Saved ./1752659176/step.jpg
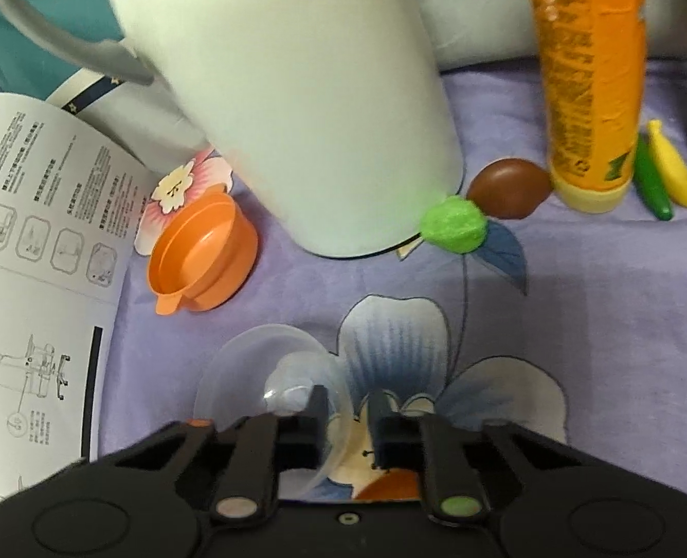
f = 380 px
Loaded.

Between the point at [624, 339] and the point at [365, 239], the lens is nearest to the point at [624, 339].
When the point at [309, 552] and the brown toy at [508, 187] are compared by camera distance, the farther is the brown toy at [508, 187].
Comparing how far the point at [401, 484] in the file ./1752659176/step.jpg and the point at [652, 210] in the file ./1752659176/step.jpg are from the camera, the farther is the point at [652, 210] in the file ./1752659176/step.jpg.
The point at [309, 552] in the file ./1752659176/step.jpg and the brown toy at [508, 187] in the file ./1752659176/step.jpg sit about 215 millimetres from each other.
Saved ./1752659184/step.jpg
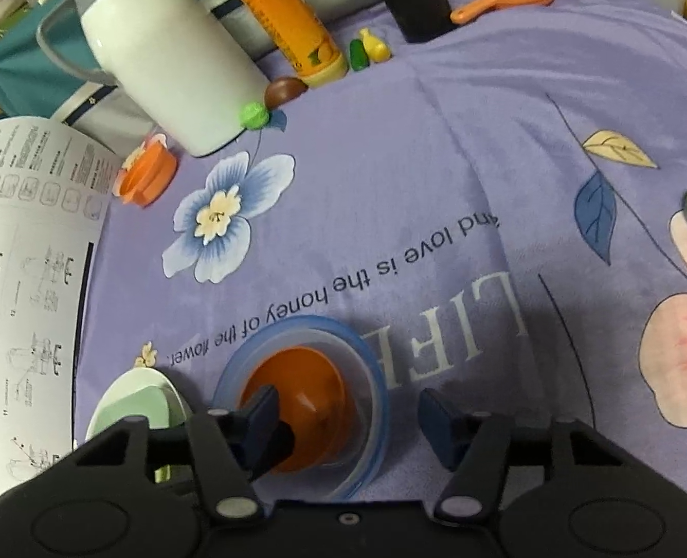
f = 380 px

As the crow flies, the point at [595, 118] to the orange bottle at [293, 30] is 294 millimetres.
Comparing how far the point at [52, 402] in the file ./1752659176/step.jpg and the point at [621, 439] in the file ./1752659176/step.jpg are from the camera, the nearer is the point at [621, 439] in the file ./1752659176/step.jpg.
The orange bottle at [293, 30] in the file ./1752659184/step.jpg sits 332 millimetres from the camera.
